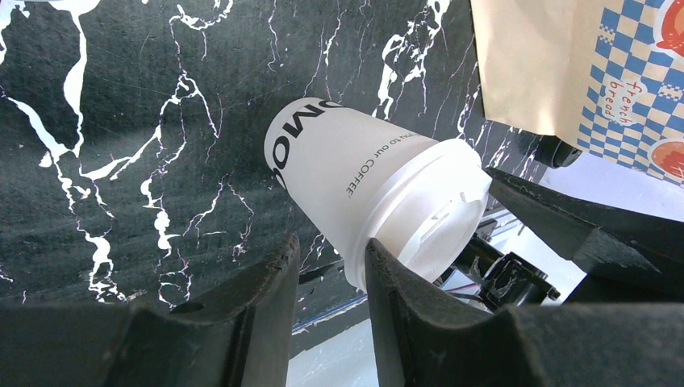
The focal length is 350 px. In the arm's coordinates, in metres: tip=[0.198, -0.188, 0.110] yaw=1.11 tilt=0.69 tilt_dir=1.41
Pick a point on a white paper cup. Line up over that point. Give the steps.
White paper cup: at (388, 185)
Spot straight below the gripper: (229, 144)
Offset right in the picture ≈ 0.023 m
Offset up in the picture ≈ 0.023 m, after correcting for the viewing angle (in raw pixels, the point is below the landing spot)
Picture right, in the arm's axes = (cos(yaw), sin(yaw)) = (cos(1.11), sin(1.11)) = (0.445, 0.896)
Picture up, in the arm's axes = (-sin(yaw), cos(yaw)) = (-0.896, 0.445)
Move = offset right * picture right + offset up * picture up = 0.023 * (0.445, 0.896) + 0.023 * (-0.896, 0.445) = (-0.010, 0.031) m
Target = tip + move = (0.198, -0.188) + (-0.010, 0.031) = (0.188, -0.157) m
Length of the move = sqrt((-0.010)^2 + 0.031^2) = 0.033 m
Lined up to begin with (within 0.02 m)? 0.033 >= 0.02, so no
